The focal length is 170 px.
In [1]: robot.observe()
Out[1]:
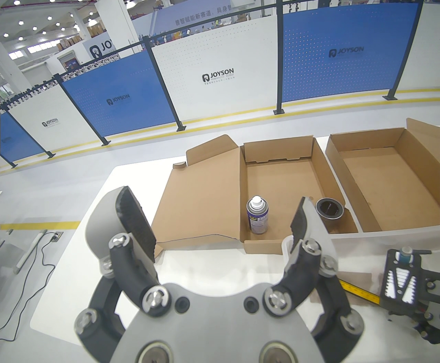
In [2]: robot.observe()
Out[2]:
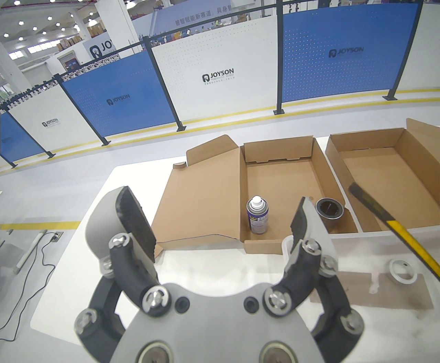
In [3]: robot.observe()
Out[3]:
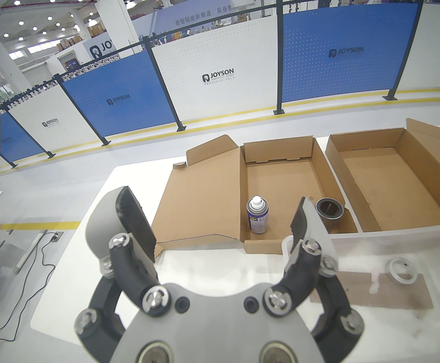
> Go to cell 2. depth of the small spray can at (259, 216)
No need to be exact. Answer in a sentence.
That's 13 inches.
